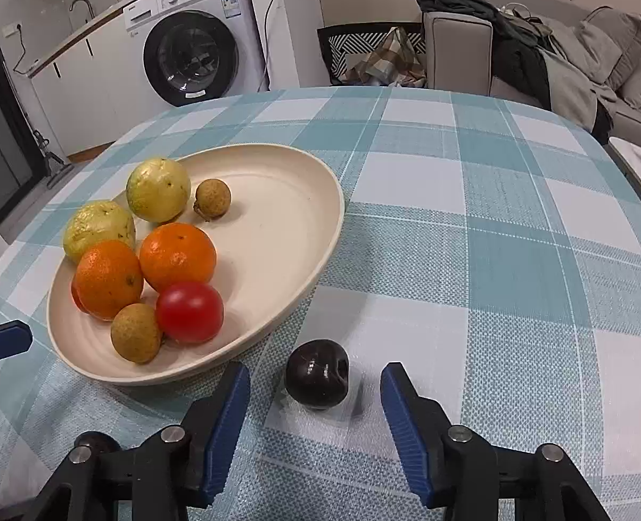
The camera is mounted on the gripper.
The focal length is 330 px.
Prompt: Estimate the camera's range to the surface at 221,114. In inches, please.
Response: 17.4 in.

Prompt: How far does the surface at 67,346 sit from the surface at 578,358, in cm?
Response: 26.3 cm.

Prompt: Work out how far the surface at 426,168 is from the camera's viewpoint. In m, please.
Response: 0.238 m.

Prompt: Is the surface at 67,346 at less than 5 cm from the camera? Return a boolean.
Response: False

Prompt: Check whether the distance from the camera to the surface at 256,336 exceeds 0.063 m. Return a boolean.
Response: True

